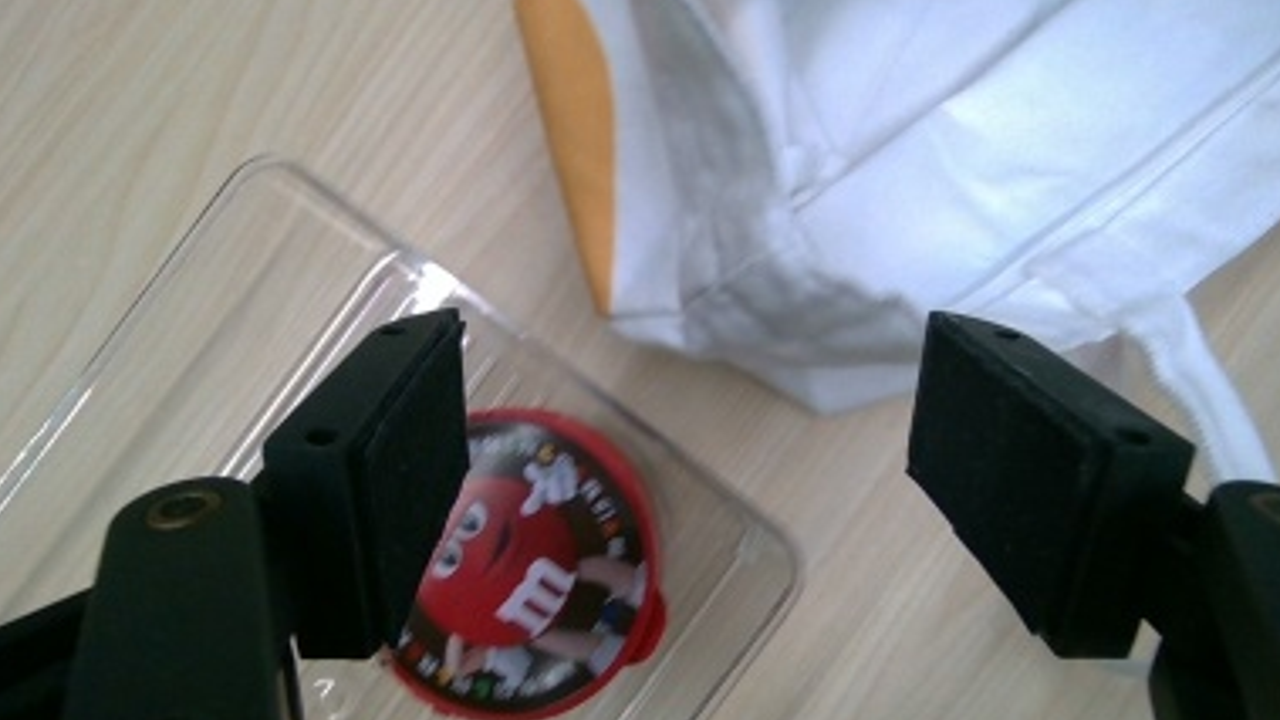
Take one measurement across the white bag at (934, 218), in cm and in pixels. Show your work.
True span: about 18.9 cm
Edges: (572, 218), (1278, 218)
Span in the image = 1278 - 572 = 706 px
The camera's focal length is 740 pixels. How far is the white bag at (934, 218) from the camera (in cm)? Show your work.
Depth = focal length * true span / span in the image = 740 * 18.9 / 706 = 19.8 cm
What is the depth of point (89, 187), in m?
0.257
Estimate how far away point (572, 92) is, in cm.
19.2
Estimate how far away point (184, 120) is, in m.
0.256
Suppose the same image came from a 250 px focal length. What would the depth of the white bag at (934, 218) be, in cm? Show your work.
Depth = focal length * true span / span in the image = 250 * 18.9 / 706 = 6.7 cm
